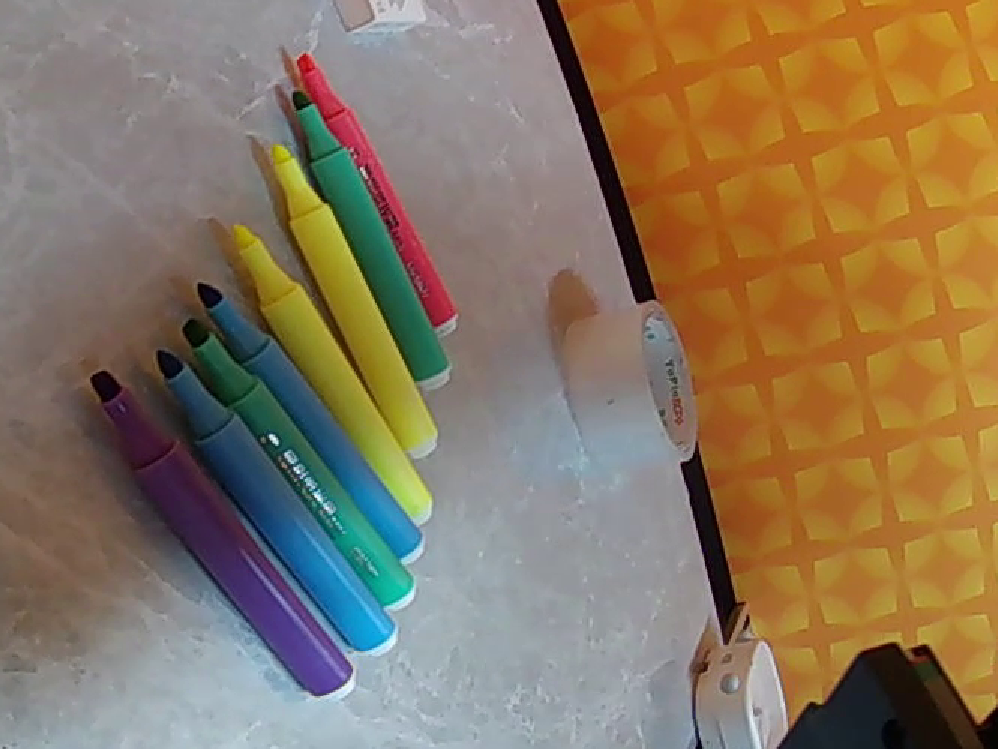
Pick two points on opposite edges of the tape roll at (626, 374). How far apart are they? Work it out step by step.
Real span ~ 8.2 cm
Edges: (614, 313), (645, 465)
Span in the image = sqrt((645 - 614)**2 + (465 - 313)**2) = 155 px
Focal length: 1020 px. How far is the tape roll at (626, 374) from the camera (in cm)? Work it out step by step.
Distance from the camera = focal length * real span / span in the image = 1020 * 8.2 / 155 = 54.0 cm
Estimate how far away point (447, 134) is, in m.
0.474
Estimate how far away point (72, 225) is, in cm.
25.9
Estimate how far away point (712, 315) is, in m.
0.735
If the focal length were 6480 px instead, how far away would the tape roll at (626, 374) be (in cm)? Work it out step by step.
Distance from the camera = focal length * real span / span in the image = 6480 * 8.2 / 155 = 342.8 cm
